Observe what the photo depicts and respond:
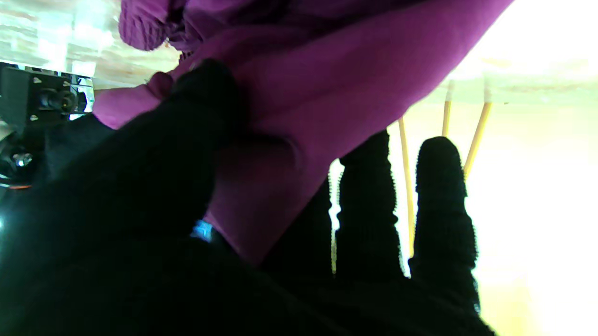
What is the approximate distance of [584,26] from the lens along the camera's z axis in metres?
0.149

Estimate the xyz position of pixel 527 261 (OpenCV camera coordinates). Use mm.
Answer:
(394, 162, 440)

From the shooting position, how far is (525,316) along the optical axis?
0.451m

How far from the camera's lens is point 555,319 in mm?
426

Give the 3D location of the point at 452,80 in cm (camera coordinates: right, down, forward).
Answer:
(19.5, -11.1, 32.4)

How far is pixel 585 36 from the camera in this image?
0.161 meters

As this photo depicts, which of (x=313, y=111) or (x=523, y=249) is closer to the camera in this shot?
(x=313, y=111)

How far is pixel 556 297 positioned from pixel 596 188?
7.58 inches

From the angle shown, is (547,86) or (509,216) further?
(509,216)

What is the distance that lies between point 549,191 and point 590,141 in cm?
9.0

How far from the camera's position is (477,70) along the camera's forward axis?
268mm

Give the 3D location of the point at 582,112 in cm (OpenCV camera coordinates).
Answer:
(41.9, -8.2, 36.9)

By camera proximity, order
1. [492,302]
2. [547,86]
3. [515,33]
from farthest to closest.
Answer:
[492,302] > [547,86] > [515,33]

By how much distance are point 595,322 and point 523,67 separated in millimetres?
456

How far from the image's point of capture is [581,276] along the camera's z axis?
1.314ft

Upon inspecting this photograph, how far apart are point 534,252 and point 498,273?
0.226 feet

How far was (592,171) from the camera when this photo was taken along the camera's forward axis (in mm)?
375

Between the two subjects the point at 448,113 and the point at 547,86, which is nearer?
the point at 547,86

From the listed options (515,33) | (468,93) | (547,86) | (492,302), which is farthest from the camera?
(492,302)

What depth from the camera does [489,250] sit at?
0.472 metres

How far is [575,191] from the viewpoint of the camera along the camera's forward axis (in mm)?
390

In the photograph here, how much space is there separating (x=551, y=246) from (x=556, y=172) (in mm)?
123

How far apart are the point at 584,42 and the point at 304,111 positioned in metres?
0.217
